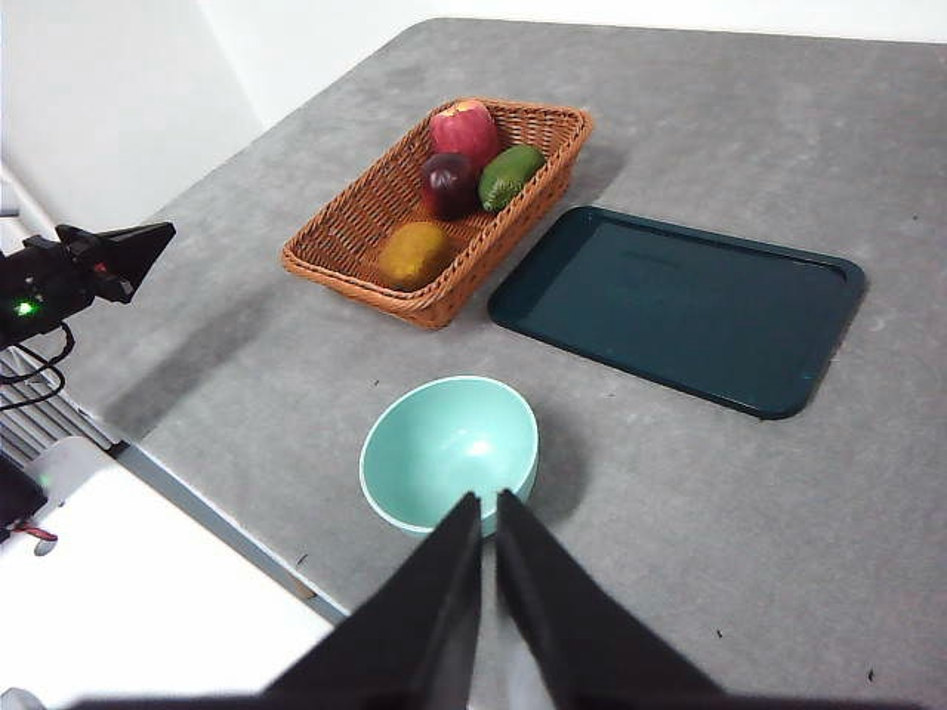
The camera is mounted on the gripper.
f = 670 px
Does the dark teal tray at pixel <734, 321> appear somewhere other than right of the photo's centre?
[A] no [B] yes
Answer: A
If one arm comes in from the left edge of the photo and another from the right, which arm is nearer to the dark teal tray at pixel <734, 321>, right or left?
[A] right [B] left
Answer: A
